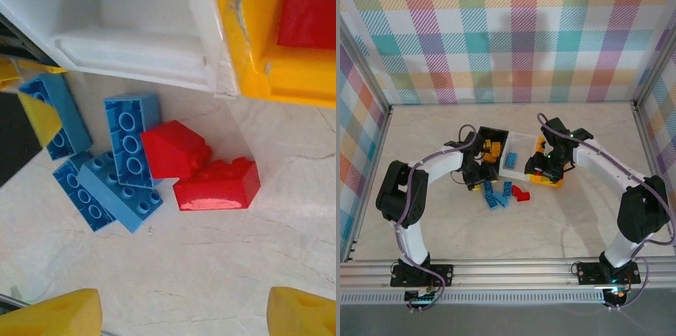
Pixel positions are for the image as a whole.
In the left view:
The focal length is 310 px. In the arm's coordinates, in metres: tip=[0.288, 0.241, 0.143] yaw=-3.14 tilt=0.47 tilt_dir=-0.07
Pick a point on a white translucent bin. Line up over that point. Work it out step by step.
White translucent bin: pixel (135, 43)
Where the gripper would land: (273, 165)
Gap right in the picture ≈ -0.069 m
Gap up in the picture ≈ 0.072 m
Picture right, in the arm's axes = (cos(yaw), sin(yaw)) = (cos(-3.14), sin(-3.14)) = (-1.000, -0.002)
Picture up, in the arm's axes = (-sin(yaw), cos(yaw)) = (0.002, -1.000)
Move = gap right × picture right + gap up × picture up = -0.069 × (-1.000, -0.002) + 0.072 × (0.002, -1.000) = (0.069, -0.072) m
Target = tip + move = (0.288, 0.241) + (0.069, -0.072) = (0.357, 0.169) m
Distance to move = √(0.069² + (-0.072)²) = 0.100 m
Lined up before the move (within 0.02 m)? 0.100 ≥ 0.02, so no
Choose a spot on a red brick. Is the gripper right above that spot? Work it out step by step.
Red brick: pixel (320, 20)
Where the gripper would land: (273, 165)
Gap right in the picture ≈ 0.018 m
Gap up in the picture ≈ 0.080 m
Picture right, in the arm's axes = (cos(yaw), sin(yaw)) = (cos(-3.14), sin(-3.14)) = (-1.000, -0.002)
Picture up, in the arm's axes = (-sin(yaw), cos(yaw)) = (0.002, -1.000)
Move = gap right × picture right + gap up × picture up = 0.018 × (-1.000, -0.002) + 0.080 × (0.002, -1.000) = (-0.018, -0.080) m
Target = tip + move = (0.288, 0.241) + (-0.018, -0.080) = (0.270, 0.161) m
Distance to move = √((-0.018)² + (-0.080)²) = 0.082 m
Lined up (within 0.02 m)? 0.082 ≥ 0.02, so no
